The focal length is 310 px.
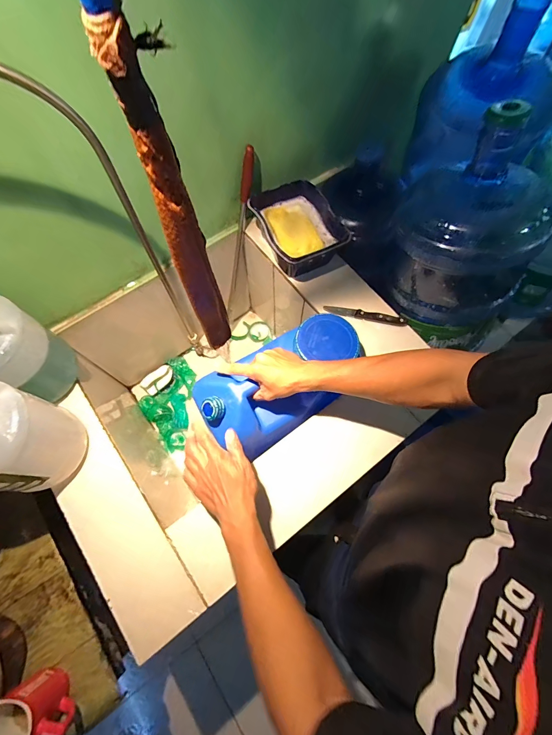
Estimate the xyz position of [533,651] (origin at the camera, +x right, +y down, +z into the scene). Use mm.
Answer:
(127, 141, 149)

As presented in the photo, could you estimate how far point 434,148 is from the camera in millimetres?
714

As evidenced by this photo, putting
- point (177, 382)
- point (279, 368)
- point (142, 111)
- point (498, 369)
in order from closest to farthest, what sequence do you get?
point (142, 111)
point (498, 369)
point (279, 368)
point (177, 382)

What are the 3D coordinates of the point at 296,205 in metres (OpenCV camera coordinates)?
(0.046, -0.371, 0.743)

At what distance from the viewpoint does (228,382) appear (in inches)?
21.57

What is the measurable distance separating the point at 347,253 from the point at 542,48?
130.6 centimetres

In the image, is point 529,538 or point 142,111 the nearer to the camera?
point 529,538

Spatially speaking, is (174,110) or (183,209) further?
(174,110)

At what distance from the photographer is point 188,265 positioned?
0.46m

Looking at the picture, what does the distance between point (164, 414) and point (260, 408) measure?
475 mm

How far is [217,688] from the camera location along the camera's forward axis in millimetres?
1112

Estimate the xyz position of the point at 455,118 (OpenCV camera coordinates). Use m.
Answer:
(0.344, -0.475, 0.621)

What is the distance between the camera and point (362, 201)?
78.8cm

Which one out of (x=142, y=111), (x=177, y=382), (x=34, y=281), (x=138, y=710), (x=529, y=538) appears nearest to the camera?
(x=529, y=538)

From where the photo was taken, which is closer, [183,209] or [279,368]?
[183,209]

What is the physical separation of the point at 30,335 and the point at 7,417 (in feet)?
0.48

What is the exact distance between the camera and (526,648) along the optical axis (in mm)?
151

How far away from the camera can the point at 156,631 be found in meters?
0.48

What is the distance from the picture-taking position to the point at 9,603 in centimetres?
53.8

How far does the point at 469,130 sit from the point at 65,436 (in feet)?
3.11

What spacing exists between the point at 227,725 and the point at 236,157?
1762 mm

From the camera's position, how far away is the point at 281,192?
0.73 metres

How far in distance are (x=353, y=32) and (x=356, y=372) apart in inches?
27.63
